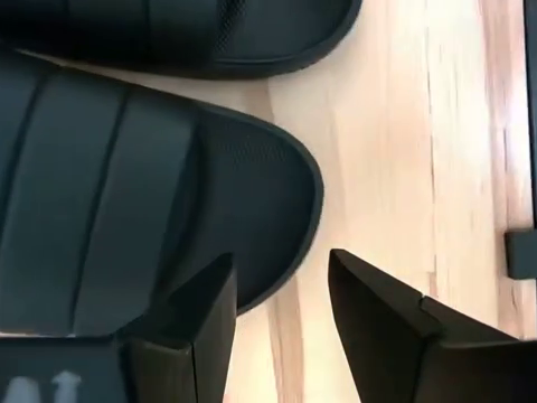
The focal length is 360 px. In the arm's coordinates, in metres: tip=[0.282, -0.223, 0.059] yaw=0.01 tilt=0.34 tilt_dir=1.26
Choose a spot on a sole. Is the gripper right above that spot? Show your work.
Sole: at (105, 202)
Spot straight below the gripper: (264, 246)
Error right in the picture ≈ -0.064 m
Error up in the picture ≈ 0.020 m
Picture right, in the arm's axes = (cos(yaw), sin(yaw)) = (cos(0.01), sin(0.01)) = (1.000, 0.010)
Picture up, in the arm's axes = (-sin(yaw), cos(yaw)) = (-0.010, 1.000)
Move = error right × picture right + error up × picture up = -0.064 × (1.000, 0.010) + 0.020 × (-0.010, 1.000) = (-0.064, 0.019) m
Goal = tip + move = (0.282, -0.223) + (-0.064, 0.019) = (0.218, -0.204) m
Length of the move = √((-0.064)² + 0.019²) = 0.067 m
Lined up (within 0.02 m)? 0.067 ≥ 0.02, so no
